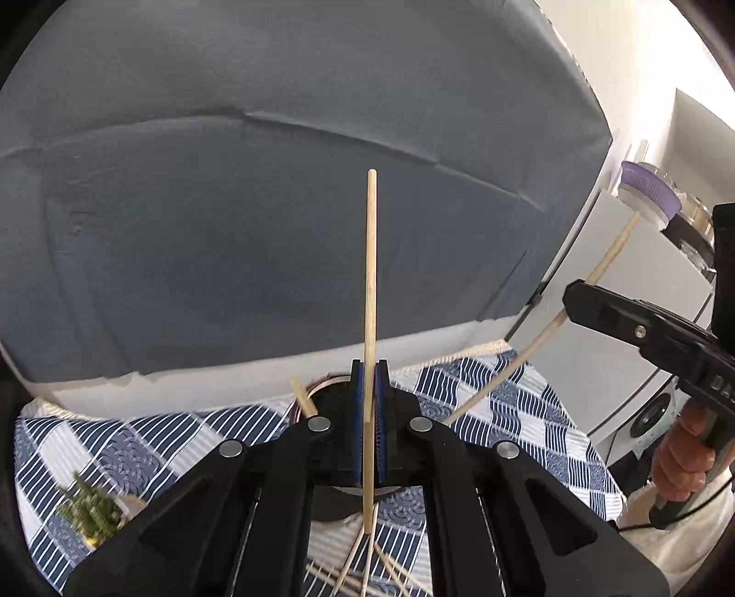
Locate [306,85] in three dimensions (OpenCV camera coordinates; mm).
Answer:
(-48, -170, 174)

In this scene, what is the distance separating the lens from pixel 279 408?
0.337 meters

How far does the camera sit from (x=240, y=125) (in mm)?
173

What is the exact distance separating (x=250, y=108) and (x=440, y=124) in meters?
0.192

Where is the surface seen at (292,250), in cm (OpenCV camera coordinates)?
(-7.6, -5.0, 28.2)

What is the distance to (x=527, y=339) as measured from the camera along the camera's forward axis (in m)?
0.830

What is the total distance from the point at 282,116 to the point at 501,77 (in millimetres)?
265

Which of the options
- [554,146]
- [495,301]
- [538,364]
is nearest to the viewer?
[554,146]

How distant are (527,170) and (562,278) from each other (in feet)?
1.652

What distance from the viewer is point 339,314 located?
15.30 inches

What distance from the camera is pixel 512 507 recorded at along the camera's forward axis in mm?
45

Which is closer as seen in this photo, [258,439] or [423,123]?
[423,123]

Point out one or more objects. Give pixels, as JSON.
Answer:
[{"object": "pale wooden chopstick", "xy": [370, 294]}]

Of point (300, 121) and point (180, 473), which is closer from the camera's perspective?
point (300, 121)

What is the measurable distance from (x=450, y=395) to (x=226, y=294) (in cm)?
37.7

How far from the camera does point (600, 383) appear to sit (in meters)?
0.596

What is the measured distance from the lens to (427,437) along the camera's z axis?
0.240ft

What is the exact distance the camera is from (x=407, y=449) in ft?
0.237
